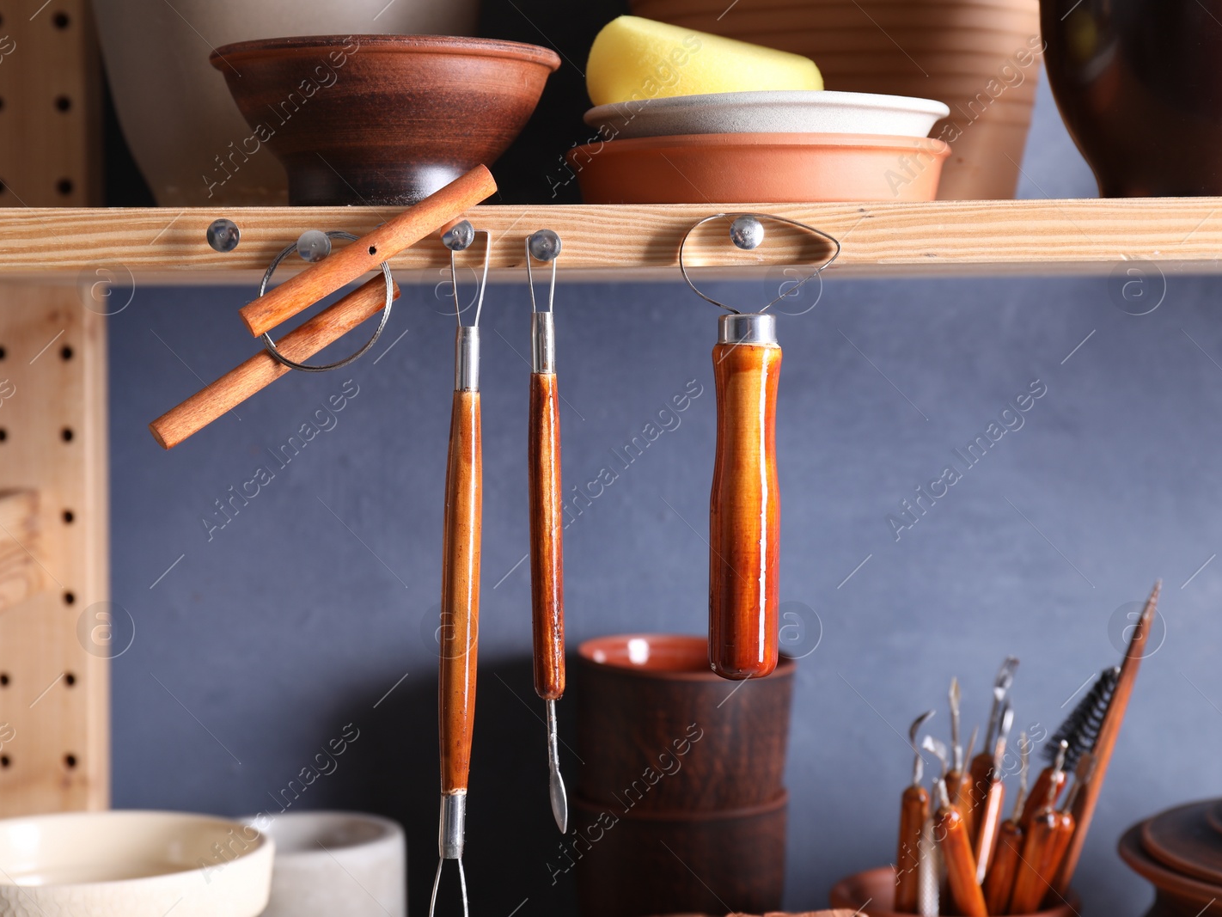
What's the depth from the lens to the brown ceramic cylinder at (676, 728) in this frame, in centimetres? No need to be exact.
It's 77 cm away.
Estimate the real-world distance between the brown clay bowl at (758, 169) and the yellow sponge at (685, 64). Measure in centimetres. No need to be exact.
It comes to 6 cm.
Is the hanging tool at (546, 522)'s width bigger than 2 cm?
no
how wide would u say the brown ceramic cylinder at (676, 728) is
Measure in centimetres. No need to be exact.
Just about 9 cm.
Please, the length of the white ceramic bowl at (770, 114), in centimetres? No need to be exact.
It's 13 cm long.
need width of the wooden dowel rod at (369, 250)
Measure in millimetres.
Approximately 11 mm.
